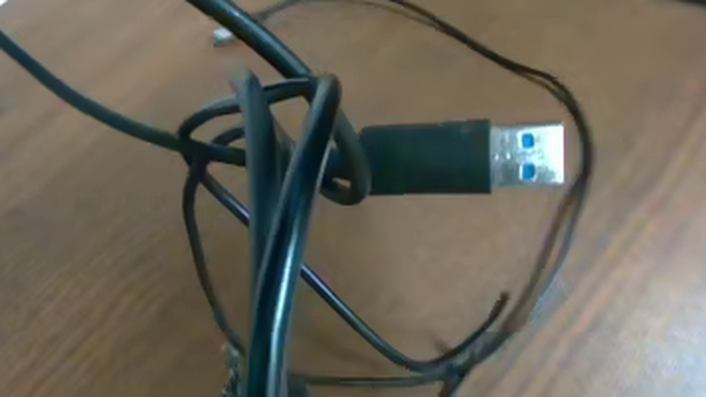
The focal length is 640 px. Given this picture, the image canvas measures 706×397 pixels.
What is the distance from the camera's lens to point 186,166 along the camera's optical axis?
35.3cm

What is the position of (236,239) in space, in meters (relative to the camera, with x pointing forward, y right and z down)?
(0.334, -0.062, 0.022)

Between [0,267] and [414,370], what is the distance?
0.713ft

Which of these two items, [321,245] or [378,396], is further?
[321,245]

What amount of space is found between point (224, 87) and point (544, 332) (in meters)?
0.226

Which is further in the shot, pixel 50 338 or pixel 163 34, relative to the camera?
pixel 163 34

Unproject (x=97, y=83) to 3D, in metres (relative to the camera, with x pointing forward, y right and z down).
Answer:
(0.388, -0.161, -0.072)

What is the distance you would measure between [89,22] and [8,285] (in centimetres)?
19.3

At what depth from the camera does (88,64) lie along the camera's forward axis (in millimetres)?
395

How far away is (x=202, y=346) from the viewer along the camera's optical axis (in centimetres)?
30.4

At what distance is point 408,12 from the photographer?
0.429 meters

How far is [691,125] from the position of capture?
1.267 ft

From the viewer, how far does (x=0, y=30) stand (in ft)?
1.312

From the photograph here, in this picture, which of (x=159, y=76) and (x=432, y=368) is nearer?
(x=432, y=368)

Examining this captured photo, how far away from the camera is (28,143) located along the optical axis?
1.187 feet

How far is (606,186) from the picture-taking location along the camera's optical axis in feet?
1.187

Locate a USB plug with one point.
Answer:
(475, 157)

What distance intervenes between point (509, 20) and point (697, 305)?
0.203m
